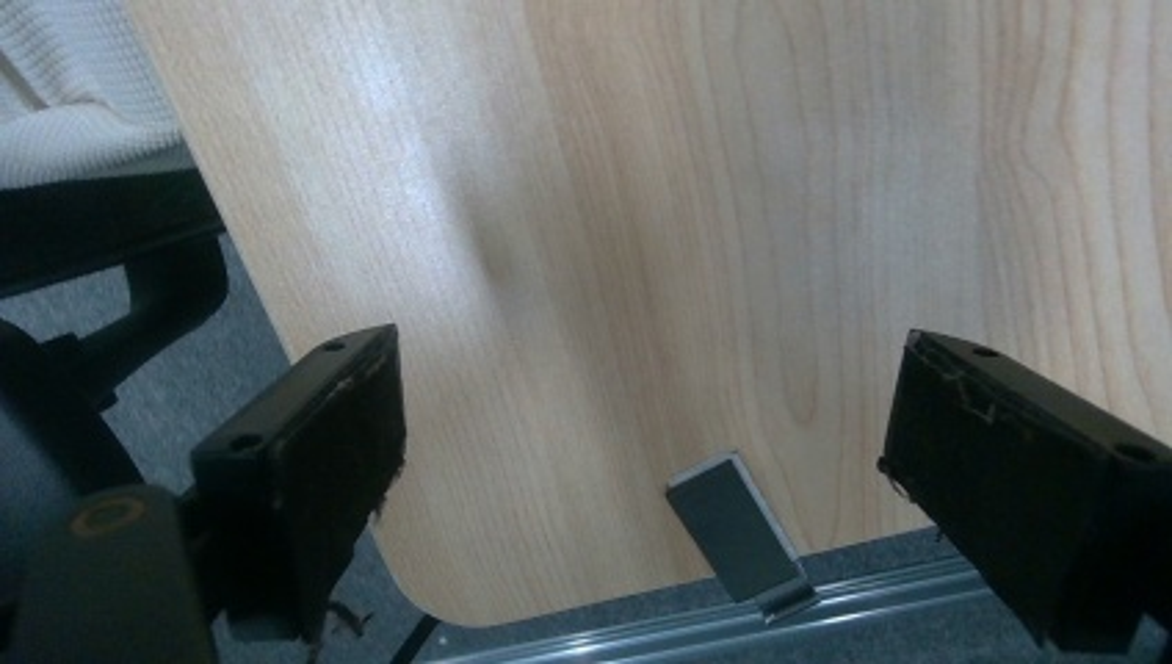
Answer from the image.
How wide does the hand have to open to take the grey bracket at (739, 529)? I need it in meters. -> About 0.021 meters, judging by the image.
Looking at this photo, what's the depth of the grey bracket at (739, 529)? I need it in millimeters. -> It's 162 millimeters away.
